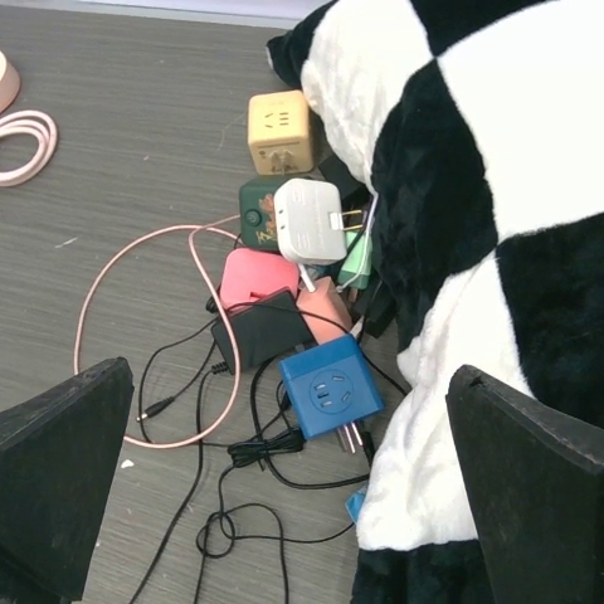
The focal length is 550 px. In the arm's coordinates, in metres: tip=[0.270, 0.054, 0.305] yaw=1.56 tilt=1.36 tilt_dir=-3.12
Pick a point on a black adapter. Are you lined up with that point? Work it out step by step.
Black adapter: pixel (269, 326)
Spot straight below the gripper: (346, 510)
Gap right in the image ≈ -0.053 m
Gap up in the image ≈ 0.134 m
Image right, in the arm's axes = (cos(yaw), sin(yaw)) = (cos(1.56), sin(1.56)) = (0.011, 1.000)
Image up, in the arm's axes = (-sin(yaw), cos(yaw)) = (-1.000, 0.011)
Move = gap right × image right + gap up × image up = -0.053 × (0.011, 1.000) + 0.134 × (-1.000, 0.011) = (-0.135, -0.052) m
New position = tip + move = (0.270, 0.054) + (-0.135, -0.052) = (0.135, 0.002) m
Length of the move = √((-0.135)² + (-0.052)²) = 0.145 m
Lined up (within 0.02 m)? 0.145 ≥ 0.02, so no
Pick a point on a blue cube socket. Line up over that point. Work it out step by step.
Blue cube socket: pixel (332, 390)
Spot straight below the gripper: (346, 510)
Gap right in the image ≈ -0.004 m
Gap up in the image ≈ 0.073 m
Image right, in the arm's axes = (cos(yaw), sin(yaw)) = (cos(1.56), sin(1.56)) = (0.011, 1.000)
Image up, in the arm's axes = (-sin(yaw), cos(yaw)) = (-1.000, 0.011)
Move = gap right × image right + gap up × image up = -0.004 × (0.011, 1.000) + 0.073 × (-1.000, 0.011) = (-0.073, -0.003) m
New position = tip + move = (0.270, 0.054) + (-0.073, -0.003) = (0.197, 0.051) m
Length of the move = √((-0.073)² + (-0.003)²) = 0.073 m
Already lined up (within 0.02 m)? 0.073 ≥ 0.02, so no
